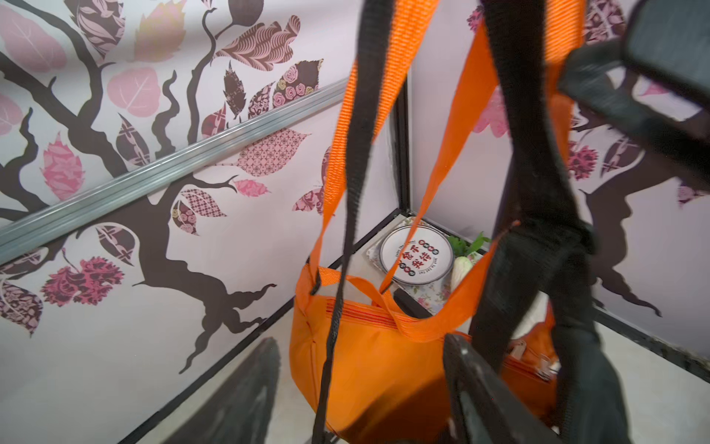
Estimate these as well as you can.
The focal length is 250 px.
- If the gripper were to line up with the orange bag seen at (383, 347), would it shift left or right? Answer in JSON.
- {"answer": "right"}
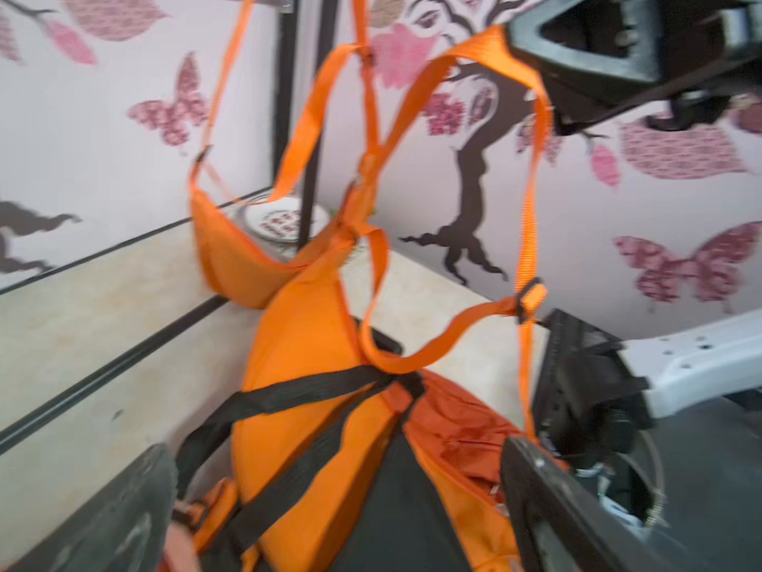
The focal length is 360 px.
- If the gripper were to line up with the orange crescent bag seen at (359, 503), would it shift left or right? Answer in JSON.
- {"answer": "right"}
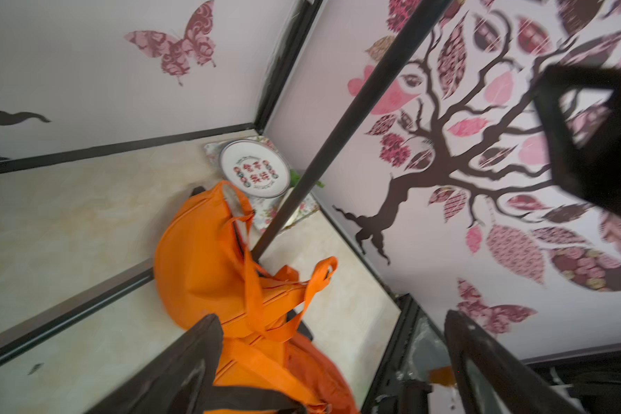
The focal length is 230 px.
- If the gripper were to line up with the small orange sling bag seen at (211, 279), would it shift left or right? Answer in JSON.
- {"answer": "left"}
